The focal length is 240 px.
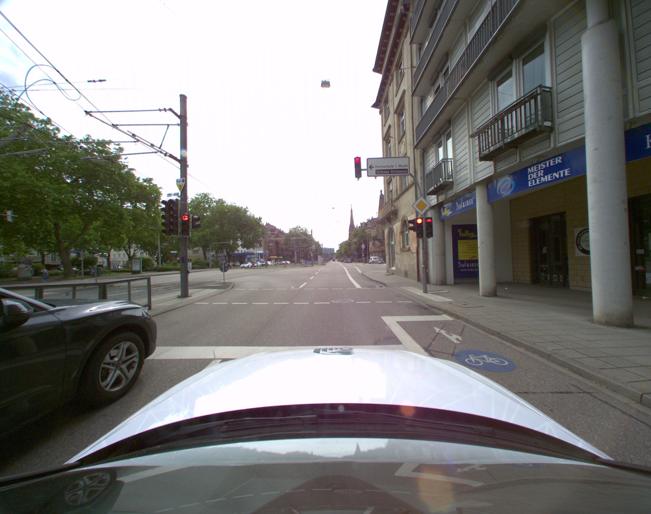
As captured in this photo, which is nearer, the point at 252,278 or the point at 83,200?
the point at 252,278

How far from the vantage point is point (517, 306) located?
640 cm

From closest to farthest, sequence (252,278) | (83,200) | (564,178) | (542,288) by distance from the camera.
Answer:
(564,178), (542,288), (252,278), (83,200)

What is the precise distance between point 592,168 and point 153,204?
4666 centimetres

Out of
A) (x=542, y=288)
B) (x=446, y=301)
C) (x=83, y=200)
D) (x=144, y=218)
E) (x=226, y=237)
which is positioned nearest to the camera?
(x=446, y=301)

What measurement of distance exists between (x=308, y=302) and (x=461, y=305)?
467cm

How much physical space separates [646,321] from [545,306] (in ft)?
5.70

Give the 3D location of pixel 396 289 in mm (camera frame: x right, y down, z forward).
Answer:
(3119, 1564, 11410)

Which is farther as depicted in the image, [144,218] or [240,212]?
[240,212]

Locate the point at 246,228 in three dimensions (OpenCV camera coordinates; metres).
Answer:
(-24.34, -7.94, 71.24)

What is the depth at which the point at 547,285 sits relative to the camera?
10.0 m

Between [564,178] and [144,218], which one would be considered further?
[144,218]

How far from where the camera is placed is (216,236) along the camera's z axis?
67.8 metres

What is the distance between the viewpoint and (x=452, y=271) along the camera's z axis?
12172 millimetres

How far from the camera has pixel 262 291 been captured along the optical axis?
11.3 meters

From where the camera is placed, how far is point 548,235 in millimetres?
10480

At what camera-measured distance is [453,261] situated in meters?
12.3

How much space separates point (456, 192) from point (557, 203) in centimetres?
394

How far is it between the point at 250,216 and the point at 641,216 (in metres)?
72.5

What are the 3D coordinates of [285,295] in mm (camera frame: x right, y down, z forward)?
(-1808, 1610, 9996)

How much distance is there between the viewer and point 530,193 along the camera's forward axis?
10902 mm

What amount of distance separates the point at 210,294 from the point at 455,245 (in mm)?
11705

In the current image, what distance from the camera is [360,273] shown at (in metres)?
25.0
